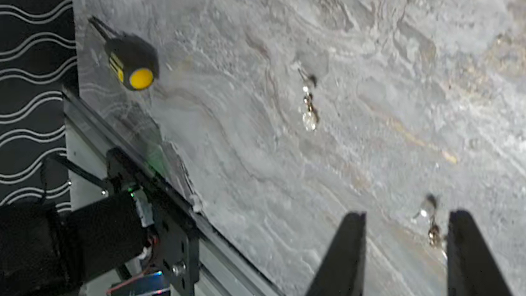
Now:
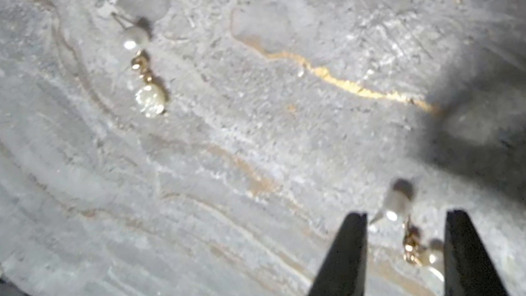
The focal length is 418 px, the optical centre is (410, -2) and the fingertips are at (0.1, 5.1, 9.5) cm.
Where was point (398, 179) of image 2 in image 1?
[430, 194]
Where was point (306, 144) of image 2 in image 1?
[385, 163]
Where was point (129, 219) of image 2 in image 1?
[283, 188]
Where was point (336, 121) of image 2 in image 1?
[402, 153]
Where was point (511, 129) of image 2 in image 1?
[487, 177]
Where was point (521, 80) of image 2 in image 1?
[493, 151]
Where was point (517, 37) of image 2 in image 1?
[492, 128]
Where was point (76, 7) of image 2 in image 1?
[280, 61]
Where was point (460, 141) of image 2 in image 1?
[463, 179]
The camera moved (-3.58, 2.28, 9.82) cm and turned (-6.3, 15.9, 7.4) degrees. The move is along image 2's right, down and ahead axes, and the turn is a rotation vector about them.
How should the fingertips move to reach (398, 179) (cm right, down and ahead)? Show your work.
In image 1: (430, 194)
Lens distortion: small
Without the rotation = (430, 194) rotated by (6.3, -15.9, -7.4) degrees = (336, 147)
Parallax in x = 336 - 398 = -62 px
Pixels from centre = 336 - 410 = -74 px
Depth = (focal length × move right - pixels from centre × move ahead) / parallax = (418 × (-3.58) - (-74) × 9.82) / (-62) = (-1496.44 - (-726.68)) / (-62) = -769.76 / (-62) = 12.4 cm
Right of the camera ≈ -0.3 cm
Down from the camera ≈ 5.0 cm
From the fingertips = (right, down, depth) - fingertips = (-0.3, 5.0, 12.4) - (0.1, 5.1, 9.5) = (-0.4, -0.1, 2.9) cm
Between the fingers? no
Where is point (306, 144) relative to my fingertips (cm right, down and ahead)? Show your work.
In image 1: (385, 163)
Lens distortion: small, but non-square pixels can throw off triangulation
Estimated depth ≈ 12.7 cm
Right of the camera ≈ -3.2 cm
Down from the camera ≈ 4.1 cm
From the fingertips = (right, down, depth) - fingertips = (-3.2, 4.1, 12.7) - (0.1, 5.1, 9.5) = (-3.3, -1.0, 3.2) cm
Between the fingers? no
